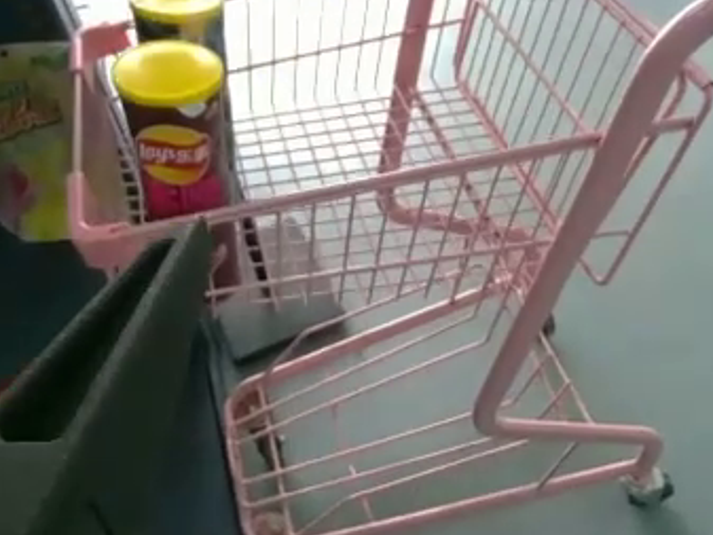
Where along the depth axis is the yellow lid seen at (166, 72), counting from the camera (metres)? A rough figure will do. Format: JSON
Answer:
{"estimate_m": 0.44}
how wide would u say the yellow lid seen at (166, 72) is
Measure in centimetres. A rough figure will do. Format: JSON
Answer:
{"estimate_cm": 7}
